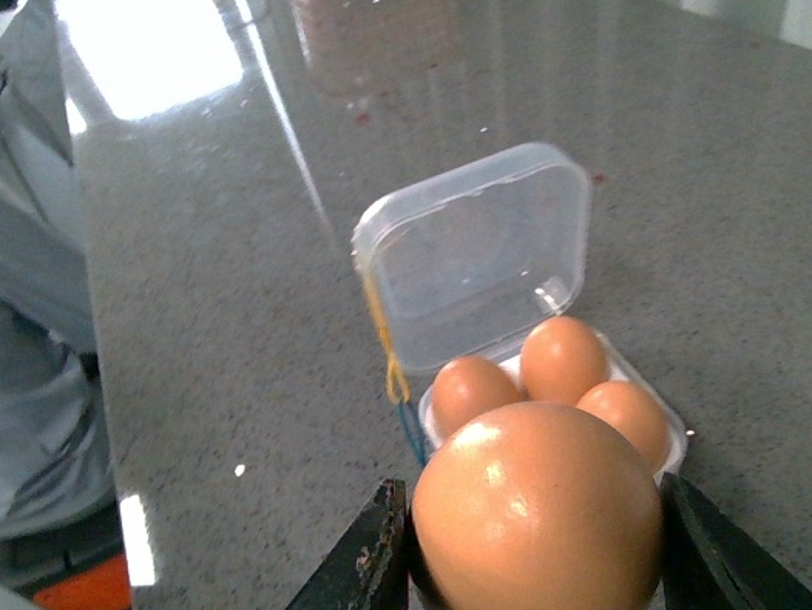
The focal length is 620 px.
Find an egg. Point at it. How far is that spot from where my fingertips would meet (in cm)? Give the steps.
Where the fingertips would meet: at (517, 499), depth ≈ 10.0 cm
Egg: at (537, 516), depth ≈ 8.3 cm
Ahead = object depth - fingertip depth = 8.3 - 10.0 = -1.7 cm
Right of the fingertips ≈ 0.1 cm
Down from the fingertips ≈ -0.1 cm
Total distance = sqrt(ahead^2 + right^2 + down^2) = sqrt((-1.7)^2 + 0.1^2 + (-0.1)^2) = 1.7 cm
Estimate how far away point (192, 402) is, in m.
0.373
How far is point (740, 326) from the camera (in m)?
0.346
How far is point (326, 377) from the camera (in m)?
0.369
